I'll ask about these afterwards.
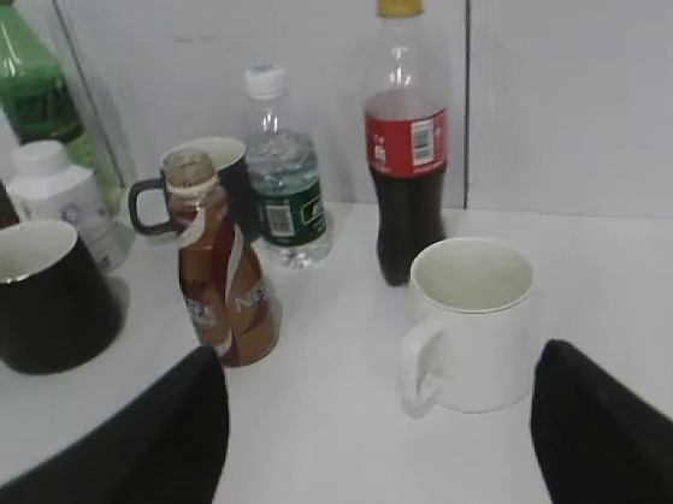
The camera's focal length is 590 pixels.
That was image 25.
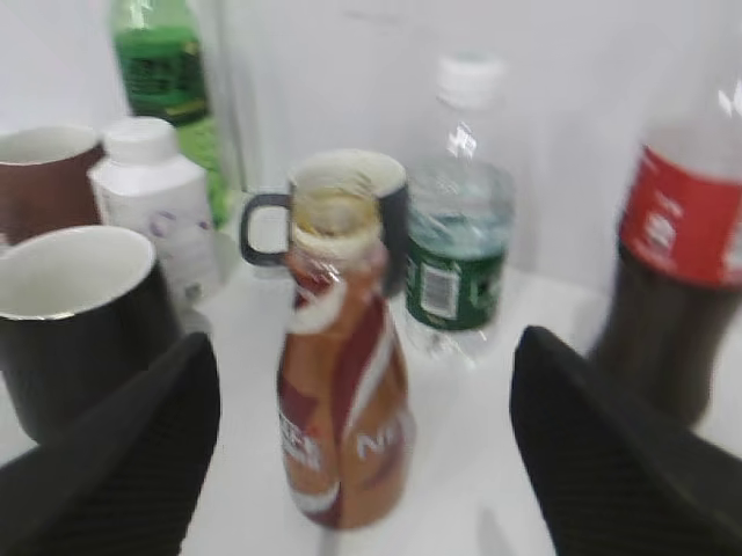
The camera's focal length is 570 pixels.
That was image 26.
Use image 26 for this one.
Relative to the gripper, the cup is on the left.
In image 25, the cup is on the right.
